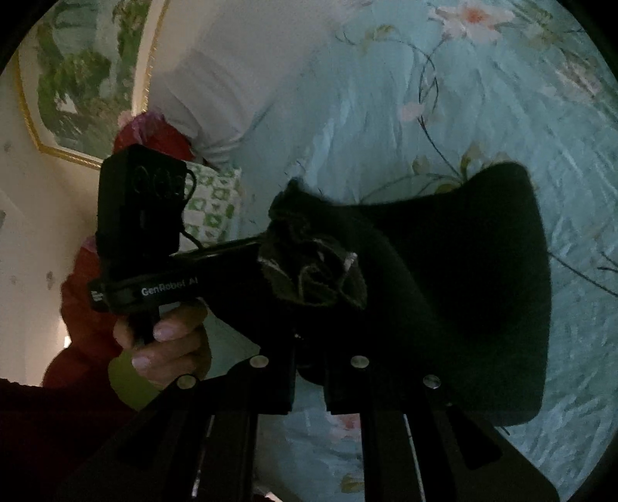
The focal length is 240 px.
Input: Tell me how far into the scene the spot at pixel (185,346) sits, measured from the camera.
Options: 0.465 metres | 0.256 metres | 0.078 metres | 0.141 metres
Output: 0.141 metres
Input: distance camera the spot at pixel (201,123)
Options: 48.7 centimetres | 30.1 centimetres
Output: 48.7 centimetres
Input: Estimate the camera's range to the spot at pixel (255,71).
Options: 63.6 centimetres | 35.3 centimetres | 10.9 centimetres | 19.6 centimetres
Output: 35.3 centimetres
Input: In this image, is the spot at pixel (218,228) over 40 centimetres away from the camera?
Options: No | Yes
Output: Yes
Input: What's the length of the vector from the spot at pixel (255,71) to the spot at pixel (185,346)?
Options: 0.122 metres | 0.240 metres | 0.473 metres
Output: 0.473 metres
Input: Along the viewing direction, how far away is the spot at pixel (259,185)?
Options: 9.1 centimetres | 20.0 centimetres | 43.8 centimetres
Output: 43.8 centimetres
